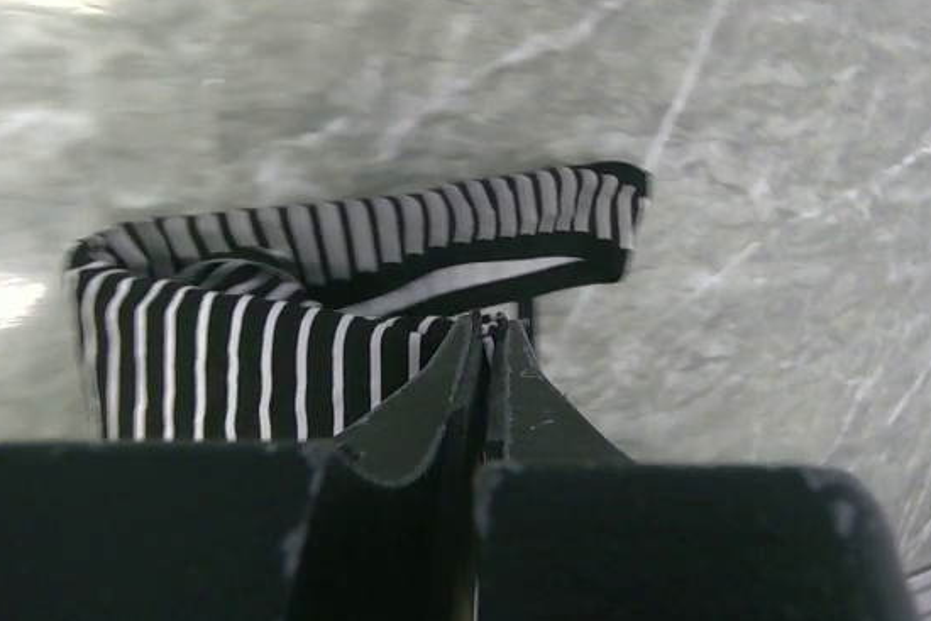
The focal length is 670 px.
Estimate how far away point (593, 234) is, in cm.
28.5
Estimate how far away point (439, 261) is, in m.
0.25
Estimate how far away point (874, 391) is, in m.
0.42
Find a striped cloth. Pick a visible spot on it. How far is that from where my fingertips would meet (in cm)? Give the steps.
Where the fingertips would meet: at (494, 332), depth: about 14.9 cm
Striped cloth: at (264, 324), depth: about 18.2 cm
Ahead = object depth - fingertip depth = 18.2 - 14.9 = 3.3 cm
Right of the fingertips: about -6.5 cm
Down from the fingertips: about 0.2 cm
Distance = sqrt(ahead^2 + right^2 + down^2) = sqrt(3.3^2 + (-6.5)^2 + 0.2^2) = 7.3 cm
